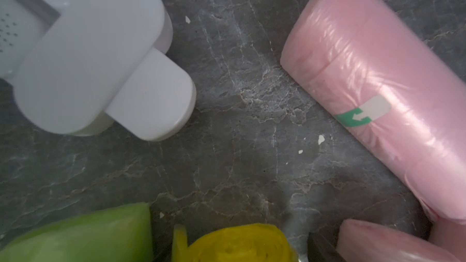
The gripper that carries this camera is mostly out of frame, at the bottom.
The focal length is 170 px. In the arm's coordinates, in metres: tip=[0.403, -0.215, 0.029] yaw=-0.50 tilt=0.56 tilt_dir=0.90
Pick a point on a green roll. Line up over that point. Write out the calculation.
Green roll: at (75, 257)
Spot straight below the gripper: (245, 236)
Offset right in the picture ≈ -0.064 m
Offset up in the picture ≈ 0.012 m (measured in the arm's xy plane; from this camera angle, the point appears below the landing spot)
Picture right, in the arm's axes = (cos(yaw), sin(yaw)) = (cos(-0.50), sin(-0.50)) = (0.878, -0.479)
Picture up, in the arm's axes = (-sin(yaw), cos(yaw)) = (0.479, 0.878)
Move = offset right × picture right + offset up × picture up = -0.064 × (0.878, -0.479) + 0.012 × (0.479, 0.878) = (-0.050, 0.041) m
Goal = tip + move = (0.403, -0.215) + (-0.050, 0.041) = (0.353, -0.174) m
Distance to move = √((-0.050)² + 0.041²) = 0.065 m
Lined up before moving (within 0.02 m)? 0.065 ≥ 0.02, so no
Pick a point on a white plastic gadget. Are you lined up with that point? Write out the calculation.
White plastic gadget: at (89, 70)
Spot straight below the gripper: (245, 236)
Offset right in the picture ≈ -0.073 m
Offset up in the picture ≈ 0.082 m
Picture right, in the arm's axes = (cos(yaw), sin(yaw)) = (cos(-0.50), sin(-0.50)) = (0.878, -0.479)
Picture up, in the arm's axes = (-sin(yaw), cos(yaw)) = (0.479, 0.878)
Move = offset right × picture right + offset up × picture up = -0.073 × (0.878, -0.479) + 0.082 × (0.479, 0.878) = (-0.025, 0.107) m
Goal = tip + move = (0.403, -0.215) + (-0.025, 0.107) = (0.378, -0.108) m
Distance to move = √((-0.025)² + 0.107²) = 0.110 m
Lined up (within 0.02 m)? 0.110 ≥ 0.02, so no
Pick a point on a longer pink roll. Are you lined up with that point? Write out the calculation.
Longer pink roll: at (389, 107)
Spot straight below the gripper: (245, 236)
Offset right in the picture ≈ 0.064 m
Offset up in the picture ≈ 0.067 m
Picture right, in the arm's axes = (cos(yaw), sin(yaw)) = (cos(-0.50), sin(-0.50)) = (0.878, -0.479)
Picture up, in the arm's axes = (-sin(yaw), cos(yaw)) = (0.479, 0.878)
Move = offset right × picture right + offset up × picture up = 0.064 × (0.878, -0.479) + 0.067 × (0.479, 0.878) = (0.088, 0.028) m
Goal = tip + move = (0.403, -0.215) + (0.088, 0.028) = (0.491, -0.187) m
Distance to move = √(0.088² + 0.028²) = 0.092 m
Lined up (within 0.02 m)? 0.092 ≥ 0.02, so no
